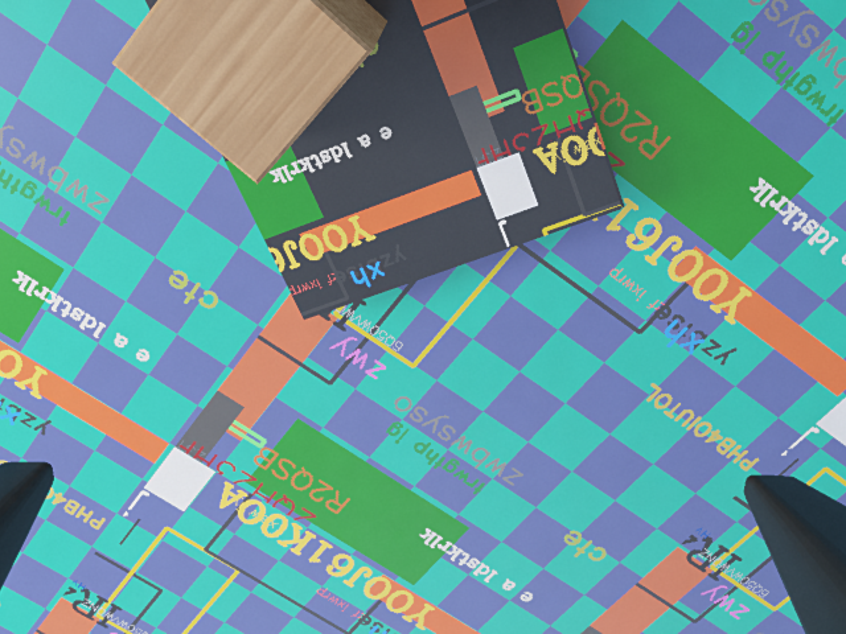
Operator: Needed: the hand-frame displacement taking the fingertips to the block at pixel (249, 68). (Unit: mm)
Robot: 43 mm left, 25 mm up, 161 mm forward.
Operator: Which direction, left or right, aligns the end effector with point (138, 338)?
Robot: Left.
Operator: camera to point (138, 338) distance pls
(Unit: mm)
Robot: 379 mm.
Operator: Left or right: where is point (845, 396) relative to the jaws?
Robot: Right.
Operator: Does the end effector have to travel left to line up with point (561, 242)?
Robot: No.
Operator: how far ahead of the gripper tips is the book at pixel (435, 153) along its axis
(Unit: mm)
Robot: 211 mm.
Operator: By how much should the gripper move forward to bring its tips level with point (845, 396)? (Unit: mm)
Robot: 218 mm.
